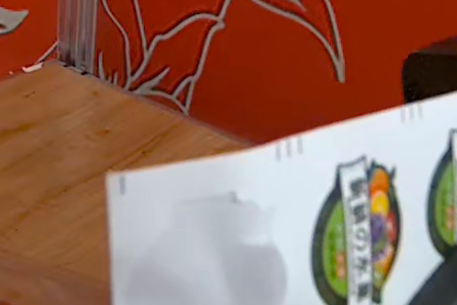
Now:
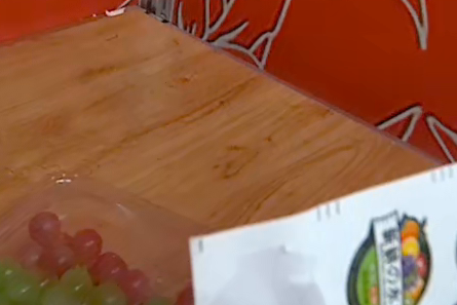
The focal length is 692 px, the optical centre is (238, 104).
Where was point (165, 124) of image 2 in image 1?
[86, 179]
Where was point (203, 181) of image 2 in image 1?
hidden
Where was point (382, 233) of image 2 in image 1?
moved
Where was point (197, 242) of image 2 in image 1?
moved
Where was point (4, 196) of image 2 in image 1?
out of view
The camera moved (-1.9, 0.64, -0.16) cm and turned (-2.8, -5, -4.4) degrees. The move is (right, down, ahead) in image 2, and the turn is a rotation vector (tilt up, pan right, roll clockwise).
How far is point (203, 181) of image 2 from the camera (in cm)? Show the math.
Same point in image 1: hidden, so can't triangulate
Depth ≈ 57.5 cm
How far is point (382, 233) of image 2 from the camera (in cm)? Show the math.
Same point in image 1: it moved, so can't triangulate
Depth ≈ 13.2 cm
